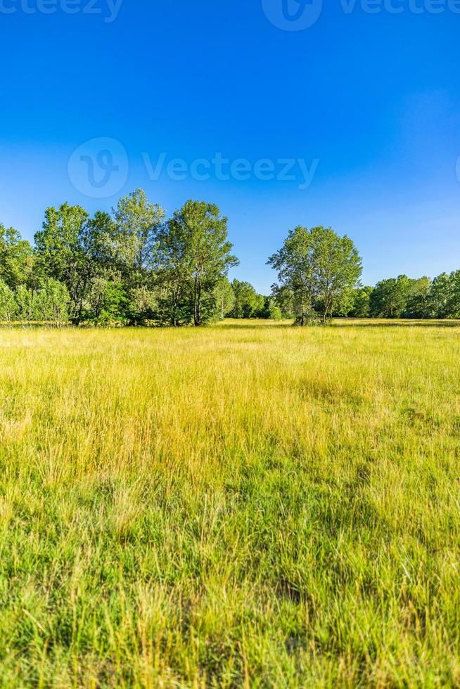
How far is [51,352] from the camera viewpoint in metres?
8.30

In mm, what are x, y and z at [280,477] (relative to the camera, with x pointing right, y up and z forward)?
(501, -1303, 2410)

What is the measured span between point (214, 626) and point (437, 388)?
596 centimetres

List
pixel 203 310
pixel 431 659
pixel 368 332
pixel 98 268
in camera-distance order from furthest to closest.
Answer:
pixel 203 310, pixel 98 268, pixel 368 332, pixel 431 659

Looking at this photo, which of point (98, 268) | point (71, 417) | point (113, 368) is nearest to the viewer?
point (71, 417)

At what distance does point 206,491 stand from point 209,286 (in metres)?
30.4

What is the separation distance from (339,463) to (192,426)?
185cm

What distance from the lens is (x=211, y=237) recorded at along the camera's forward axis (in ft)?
92.7

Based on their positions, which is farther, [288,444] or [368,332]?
[368,332]

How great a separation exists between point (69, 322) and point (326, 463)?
1142 inches

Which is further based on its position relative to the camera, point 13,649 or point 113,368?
point 113,368

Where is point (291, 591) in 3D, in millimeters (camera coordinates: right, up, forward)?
(354, -1422, 1410)

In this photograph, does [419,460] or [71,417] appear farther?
[71,417]

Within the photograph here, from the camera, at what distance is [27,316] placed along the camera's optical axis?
22.4 metres

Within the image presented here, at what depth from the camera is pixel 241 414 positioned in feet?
12.2

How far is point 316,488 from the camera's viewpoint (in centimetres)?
225

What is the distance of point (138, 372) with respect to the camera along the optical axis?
579 cm

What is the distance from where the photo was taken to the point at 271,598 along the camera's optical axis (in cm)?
132

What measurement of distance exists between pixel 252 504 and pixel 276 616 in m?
0.80

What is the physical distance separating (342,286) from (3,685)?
35.5 metres

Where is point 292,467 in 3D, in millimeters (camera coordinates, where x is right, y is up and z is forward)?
(663, -1300, 2582)

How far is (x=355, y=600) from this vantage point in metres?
1.27

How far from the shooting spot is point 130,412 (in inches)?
150
